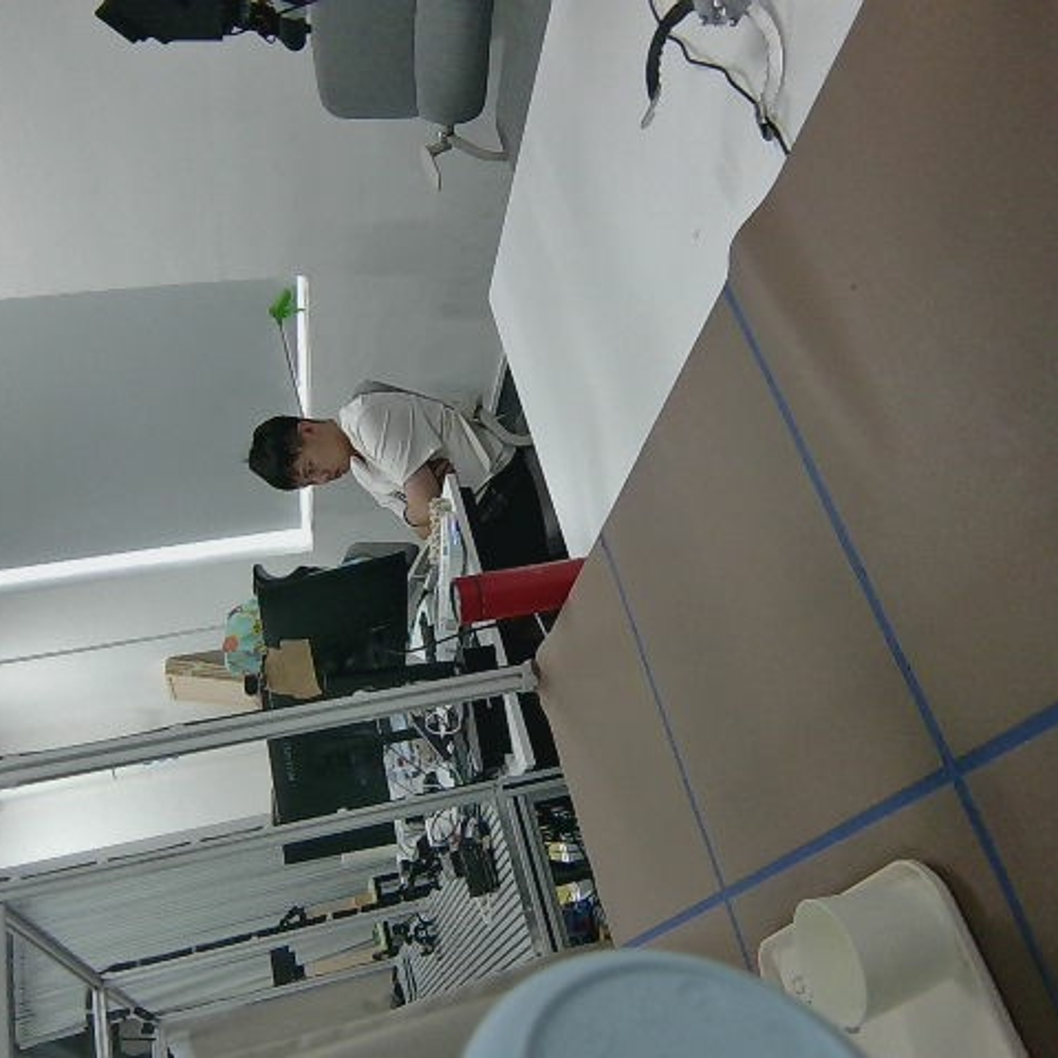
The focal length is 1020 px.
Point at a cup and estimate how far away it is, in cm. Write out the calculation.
Location: (878, 942)
Edge pixels: (804, 972), (952, 931)
Apparent size = sqrt((952 - 804)^2 + (972 - 931)^2) = 154 px
Actual size ≈ 9.8 cm
Depth = focal length * actual size / apparent size = 1020 * 9.8 / 154 = 64.9 cm
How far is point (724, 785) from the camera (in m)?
0.93
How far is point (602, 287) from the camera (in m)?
1.30
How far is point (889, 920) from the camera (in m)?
0.62
